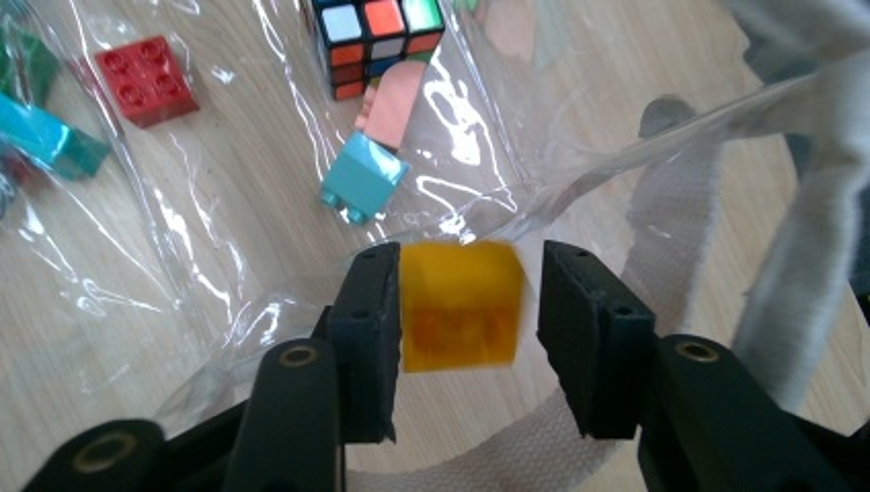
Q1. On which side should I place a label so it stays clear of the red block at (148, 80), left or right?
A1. Right

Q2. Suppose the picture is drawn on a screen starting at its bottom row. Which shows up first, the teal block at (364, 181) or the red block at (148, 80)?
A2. The teal block

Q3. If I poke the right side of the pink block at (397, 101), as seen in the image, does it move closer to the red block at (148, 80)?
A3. Yes

